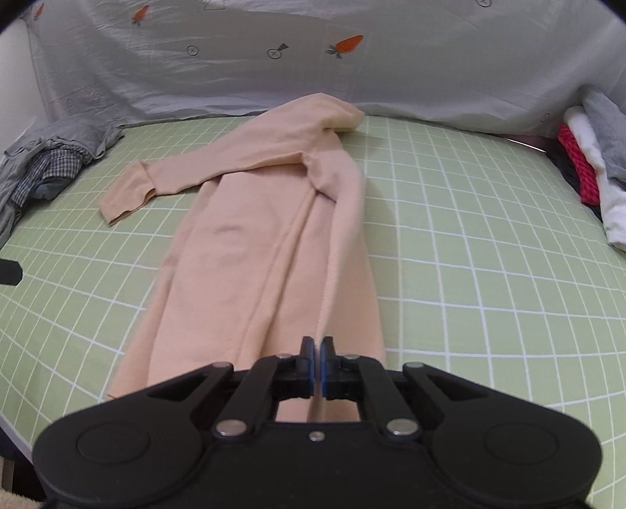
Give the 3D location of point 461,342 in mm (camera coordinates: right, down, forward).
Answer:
(115, 58, 212)

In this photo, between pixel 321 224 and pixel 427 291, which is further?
pixel 321 224

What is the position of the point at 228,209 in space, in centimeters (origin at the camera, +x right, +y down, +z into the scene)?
(-9.4, -6.4, 28.6)

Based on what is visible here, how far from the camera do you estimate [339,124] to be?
38.3cm

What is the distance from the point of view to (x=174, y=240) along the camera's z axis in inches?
10.55

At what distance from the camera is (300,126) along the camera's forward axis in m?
0.352

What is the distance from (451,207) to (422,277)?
0.128 m

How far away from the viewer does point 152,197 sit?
1.147 ft

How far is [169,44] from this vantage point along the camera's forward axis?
431 millimetres

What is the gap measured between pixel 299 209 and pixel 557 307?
0.299m

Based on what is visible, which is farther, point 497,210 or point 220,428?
point 497,210

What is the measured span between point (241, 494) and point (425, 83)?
60.9 centimetres

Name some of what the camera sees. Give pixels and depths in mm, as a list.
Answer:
- beige long-sleeved garment [274, 235]: 273 mm
- green checked sheet [450, 255]: 275 mm
- grey printed cloth [274, 59]: 455 mm

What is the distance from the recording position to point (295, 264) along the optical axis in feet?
0.851

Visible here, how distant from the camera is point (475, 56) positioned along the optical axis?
365 mm

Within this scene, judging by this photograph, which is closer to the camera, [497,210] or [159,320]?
[159,320]

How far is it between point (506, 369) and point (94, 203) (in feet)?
1.876

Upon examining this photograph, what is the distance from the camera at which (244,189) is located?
30.7 cm
